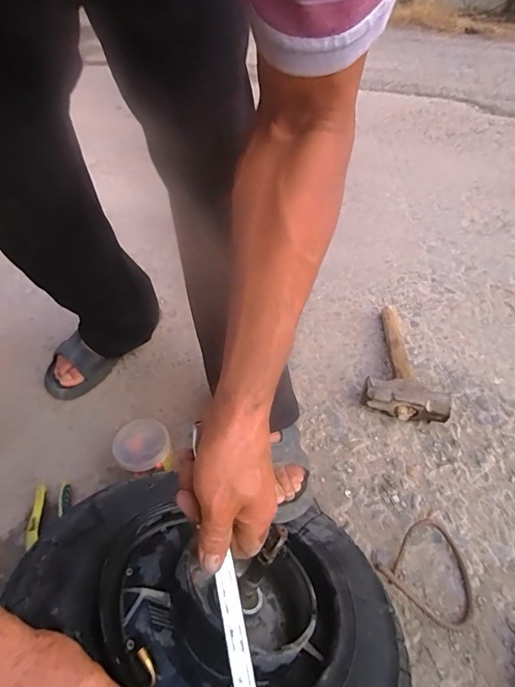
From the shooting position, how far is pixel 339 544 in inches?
20.02

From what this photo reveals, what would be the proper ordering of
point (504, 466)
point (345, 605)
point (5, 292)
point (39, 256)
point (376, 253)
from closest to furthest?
point (345, 605)
point (504, 466)
point (39, 256)
point (5, 292)
point (376, 253)

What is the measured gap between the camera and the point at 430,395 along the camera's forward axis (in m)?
0.71

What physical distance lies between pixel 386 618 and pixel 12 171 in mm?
882

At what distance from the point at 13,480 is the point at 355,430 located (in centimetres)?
56.3

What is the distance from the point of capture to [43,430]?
0.75 meters

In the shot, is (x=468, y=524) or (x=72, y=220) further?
(x=72, y=220)

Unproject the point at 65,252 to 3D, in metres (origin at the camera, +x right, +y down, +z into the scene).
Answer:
(-0.368, -0.174, 0.803)

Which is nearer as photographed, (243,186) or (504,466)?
(243,186)

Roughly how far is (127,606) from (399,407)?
51.2cm

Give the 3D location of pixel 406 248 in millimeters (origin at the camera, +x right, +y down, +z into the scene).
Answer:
(418, -267, 1181)

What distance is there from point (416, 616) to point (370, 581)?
5.17 inches

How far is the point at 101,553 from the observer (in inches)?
16.07

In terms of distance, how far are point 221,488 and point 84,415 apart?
548 millimetres

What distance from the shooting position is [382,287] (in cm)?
103.9

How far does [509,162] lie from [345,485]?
1.70 m

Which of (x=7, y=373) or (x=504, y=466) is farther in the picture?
(x=7, y=373)

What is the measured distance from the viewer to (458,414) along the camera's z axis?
755mm

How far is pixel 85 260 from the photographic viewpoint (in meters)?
0.82

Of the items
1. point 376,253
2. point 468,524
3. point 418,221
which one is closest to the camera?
point 468,524

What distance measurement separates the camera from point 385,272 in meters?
1.09

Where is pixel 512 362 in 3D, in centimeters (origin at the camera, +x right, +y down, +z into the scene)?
(50.7, 3.8, 83.5)

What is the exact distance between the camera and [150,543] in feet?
1.43
